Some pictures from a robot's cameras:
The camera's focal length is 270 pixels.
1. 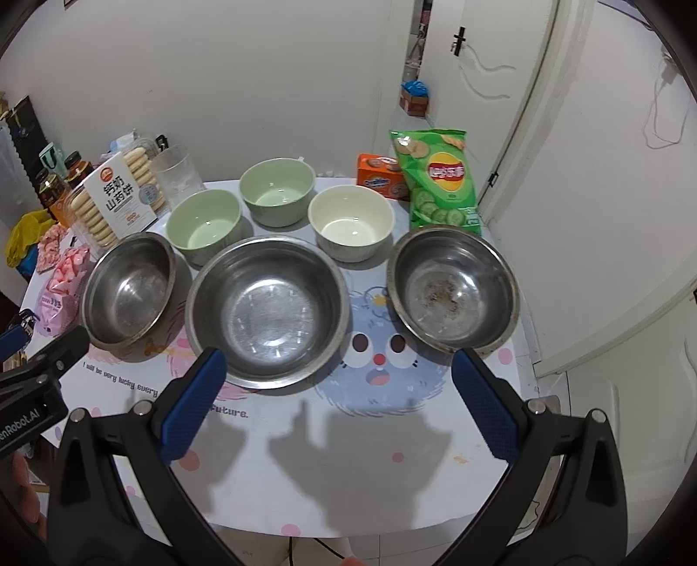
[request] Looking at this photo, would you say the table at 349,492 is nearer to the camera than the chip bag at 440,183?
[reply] yes
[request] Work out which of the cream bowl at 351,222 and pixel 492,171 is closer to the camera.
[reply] cream bowl at 351,222
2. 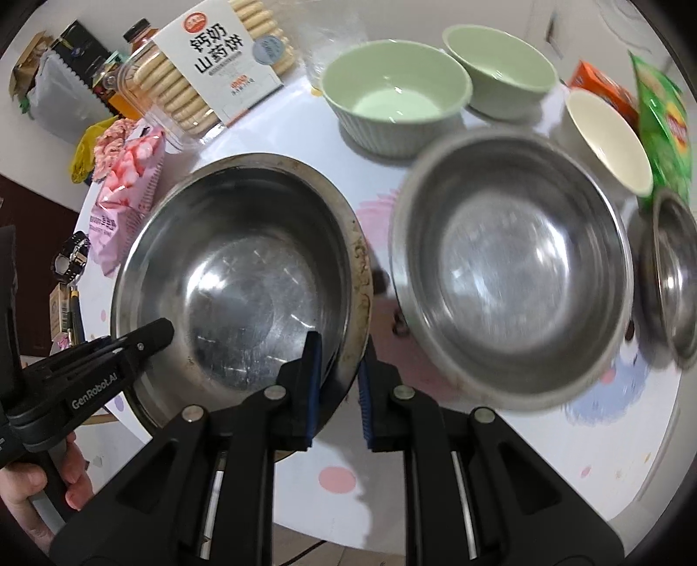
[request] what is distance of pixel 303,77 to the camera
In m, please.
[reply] 0.258
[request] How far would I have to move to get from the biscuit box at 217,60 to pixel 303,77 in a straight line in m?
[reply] 0.108
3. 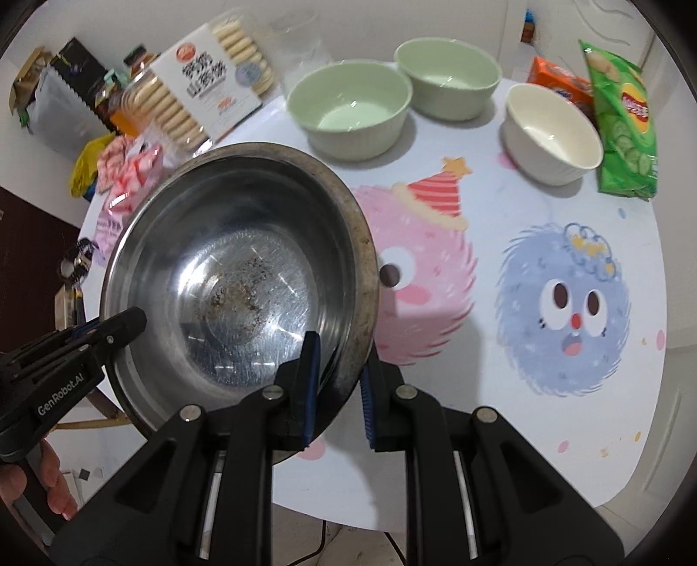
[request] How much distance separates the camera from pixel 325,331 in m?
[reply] 0.148
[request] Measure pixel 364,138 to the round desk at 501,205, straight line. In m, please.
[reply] 0.139
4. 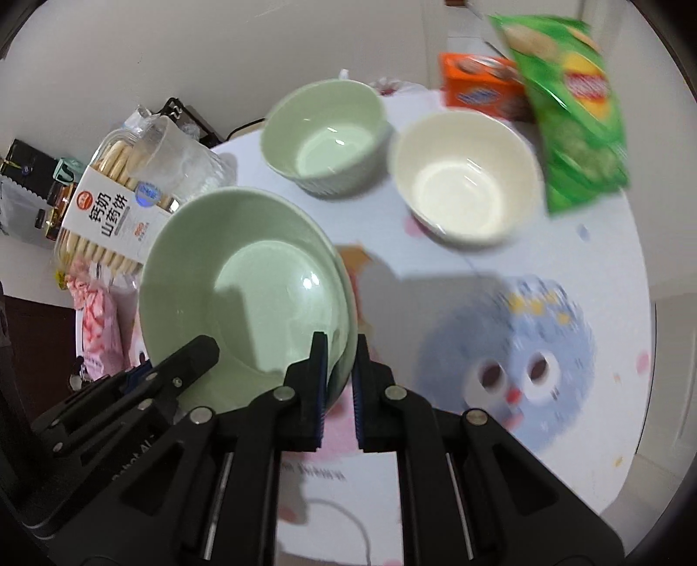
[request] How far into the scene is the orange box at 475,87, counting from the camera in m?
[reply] 0.186
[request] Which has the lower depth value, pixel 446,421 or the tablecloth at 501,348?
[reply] pixel 446,421
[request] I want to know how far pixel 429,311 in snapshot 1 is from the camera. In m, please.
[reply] 0.337
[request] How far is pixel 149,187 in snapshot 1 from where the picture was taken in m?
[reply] 0.372
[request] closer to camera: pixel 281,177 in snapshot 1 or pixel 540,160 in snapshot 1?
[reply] pixel 281,177 in snapshot 1
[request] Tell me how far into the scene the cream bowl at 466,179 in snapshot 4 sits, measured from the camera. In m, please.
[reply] 0.218
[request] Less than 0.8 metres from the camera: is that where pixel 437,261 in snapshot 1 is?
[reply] yes
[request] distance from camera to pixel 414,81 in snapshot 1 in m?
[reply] 2.003
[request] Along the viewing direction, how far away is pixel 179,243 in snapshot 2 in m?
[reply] 0.173
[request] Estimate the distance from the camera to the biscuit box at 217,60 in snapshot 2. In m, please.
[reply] 0.193
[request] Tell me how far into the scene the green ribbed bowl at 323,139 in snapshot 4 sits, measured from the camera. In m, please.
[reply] 0.271
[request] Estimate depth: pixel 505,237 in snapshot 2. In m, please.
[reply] 0.176
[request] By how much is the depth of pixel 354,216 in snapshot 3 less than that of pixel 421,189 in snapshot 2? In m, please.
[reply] 0.026
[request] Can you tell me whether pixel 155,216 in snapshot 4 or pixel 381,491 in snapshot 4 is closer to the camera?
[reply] pixel 381,491 in snapshot 4
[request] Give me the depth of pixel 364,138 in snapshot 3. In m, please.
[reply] 0.205
